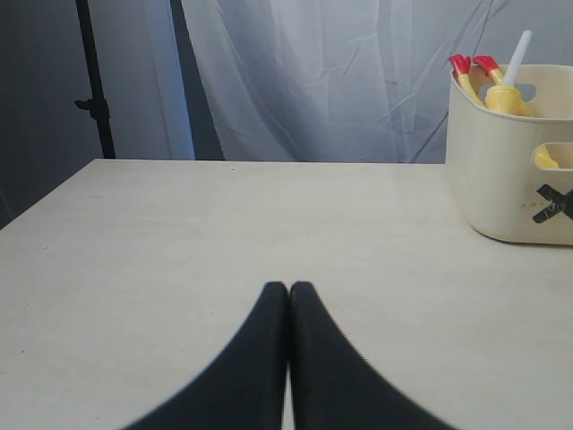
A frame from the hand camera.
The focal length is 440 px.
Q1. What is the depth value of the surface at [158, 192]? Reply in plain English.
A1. Depth: 63.0 cm.

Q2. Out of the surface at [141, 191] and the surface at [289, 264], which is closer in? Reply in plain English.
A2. Should be the surface at [289, 264].

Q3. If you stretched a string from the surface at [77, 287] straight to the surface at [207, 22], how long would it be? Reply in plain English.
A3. 59.8 cm or so.

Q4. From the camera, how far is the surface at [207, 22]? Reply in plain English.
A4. Approximately 86.2 cm.

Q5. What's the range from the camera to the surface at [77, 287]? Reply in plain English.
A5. It's roughly 44.8 cm from the lens.

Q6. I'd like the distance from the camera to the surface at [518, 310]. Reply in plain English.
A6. The depth is 39.4 cm.

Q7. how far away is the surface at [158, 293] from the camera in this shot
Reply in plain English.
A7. Close to 43.3 cm.

